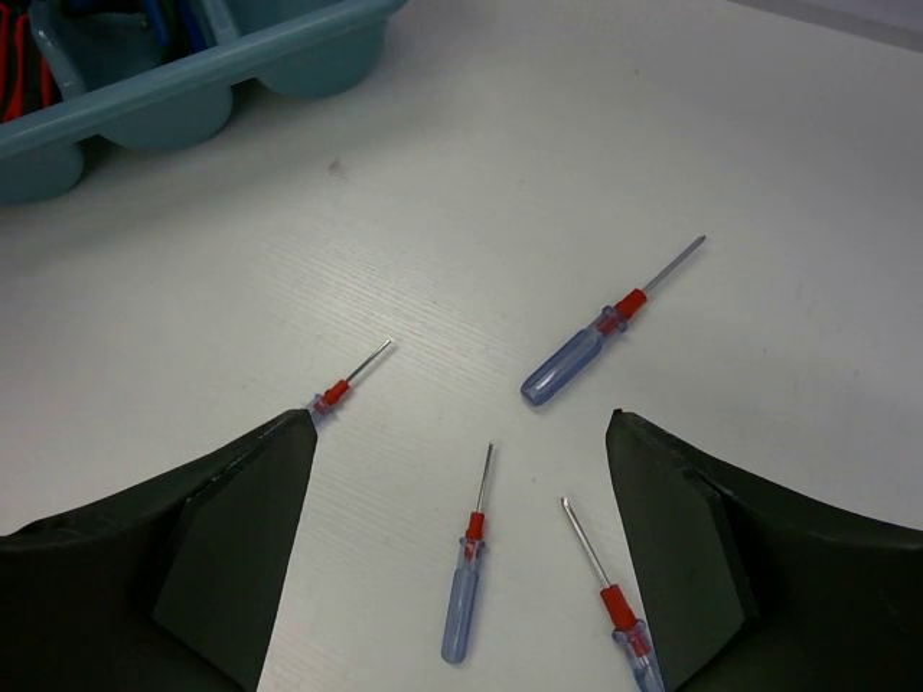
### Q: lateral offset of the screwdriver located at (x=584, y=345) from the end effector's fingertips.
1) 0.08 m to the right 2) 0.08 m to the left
1) 0.08 m to the right

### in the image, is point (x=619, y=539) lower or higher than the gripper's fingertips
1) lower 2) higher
1) lower

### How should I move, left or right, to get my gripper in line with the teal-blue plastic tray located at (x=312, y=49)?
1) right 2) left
2) left

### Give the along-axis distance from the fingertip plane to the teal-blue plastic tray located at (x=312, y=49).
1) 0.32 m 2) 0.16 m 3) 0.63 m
1) 0.32 m

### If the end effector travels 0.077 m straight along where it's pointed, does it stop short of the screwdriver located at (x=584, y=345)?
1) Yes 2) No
1) Yes

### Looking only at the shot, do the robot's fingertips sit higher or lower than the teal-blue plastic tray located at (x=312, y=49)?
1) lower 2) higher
1) lower

